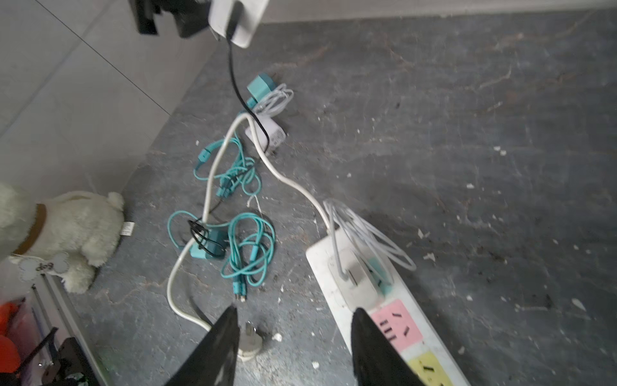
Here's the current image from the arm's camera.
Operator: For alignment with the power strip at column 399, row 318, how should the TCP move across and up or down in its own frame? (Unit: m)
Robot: 0.095 m right / 0.100 m down
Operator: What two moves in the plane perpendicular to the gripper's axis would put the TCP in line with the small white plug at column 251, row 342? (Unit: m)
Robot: 0.053 m left / 0.165 m down
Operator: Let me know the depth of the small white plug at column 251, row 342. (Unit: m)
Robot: About 0.248 m
